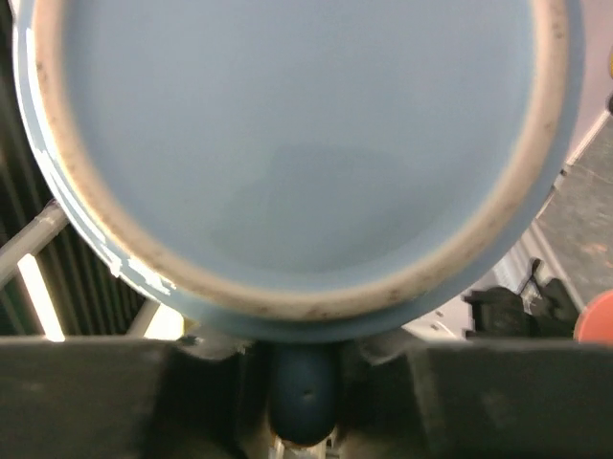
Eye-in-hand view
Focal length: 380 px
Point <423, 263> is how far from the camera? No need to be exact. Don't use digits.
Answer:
seven centimetres
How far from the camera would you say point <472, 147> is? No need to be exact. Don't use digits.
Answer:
seven centimetres
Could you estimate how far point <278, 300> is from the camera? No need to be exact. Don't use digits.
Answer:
seven centimetres
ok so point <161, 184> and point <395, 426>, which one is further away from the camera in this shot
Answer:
point <161, 184>
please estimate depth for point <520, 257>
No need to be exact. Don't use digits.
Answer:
sixty-four centimetres
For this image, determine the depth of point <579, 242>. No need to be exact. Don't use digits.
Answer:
fifty-two centimetres
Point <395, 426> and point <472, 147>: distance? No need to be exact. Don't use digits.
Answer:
five centimetres
